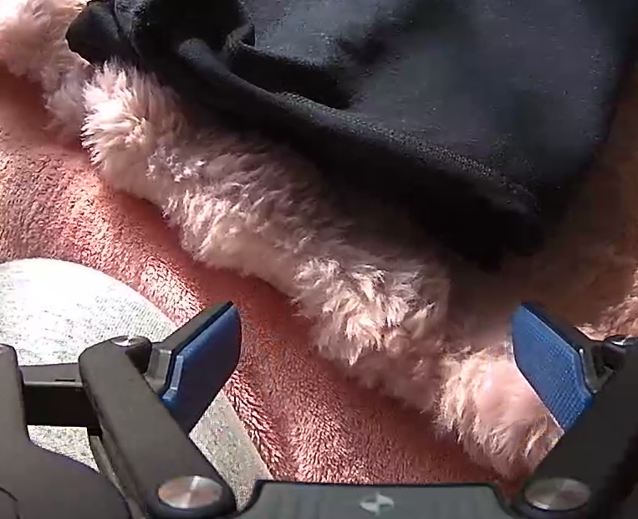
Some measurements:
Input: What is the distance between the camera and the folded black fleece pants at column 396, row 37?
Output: Roughly 24.0 centimetres from the viewpoint.
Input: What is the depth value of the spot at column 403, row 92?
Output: 22.7 centimetres or so.
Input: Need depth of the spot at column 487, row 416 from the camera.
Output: Around 18.7 centimetres.
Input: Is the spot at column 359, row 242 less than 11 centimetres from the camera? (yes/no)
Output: No.
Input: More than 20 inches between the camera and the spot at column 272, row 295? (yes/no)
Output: No.
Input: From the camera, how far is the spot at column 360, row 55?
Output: Maybe 23.3 centimetres.
